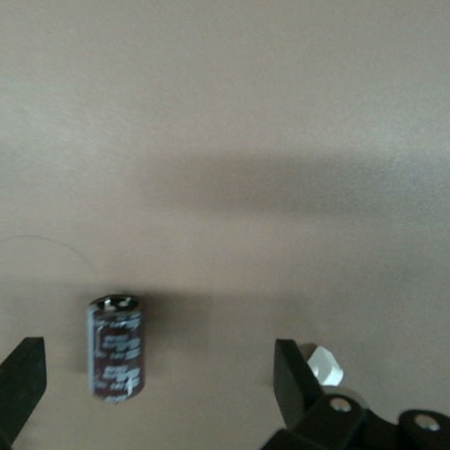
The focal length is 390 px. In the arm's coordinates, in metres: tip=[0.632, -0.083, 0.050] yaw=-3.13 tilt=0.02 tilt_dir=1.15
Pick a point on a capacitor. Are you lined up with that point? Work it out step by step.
Capacitor: at (115, 314)
Spot straight below the gripper: (166, 313)
Offset right in the picture ~ -0.024 m
Offset up in the picture ~ 0.009 m
Picture right, in the arm's axes = (cos(yaw), sin(yaw)) = (cos(-3.13), sin(-3.13)) = (-1.000, -0.012)
Picture up, in the arm's axes = (-sin(yaw), cos(yaw)) = (0.012, -1.000)
Move = offset right * picture right + offset up * picture up = -0.024 * (-1.000, -0.012) + 0.009 * (0.012, -1.000) = (0.024, -0.009) m
New position = tip + move = (0.632, -0.083) + (0.024, -0.009) = (0.656, -0.092) m
Distance to move = sqrt(0.024**2 + (-0.009)**2) = 0.026 m
Lined up (within 0.02 m)? 0.026 >= 0.02, so no
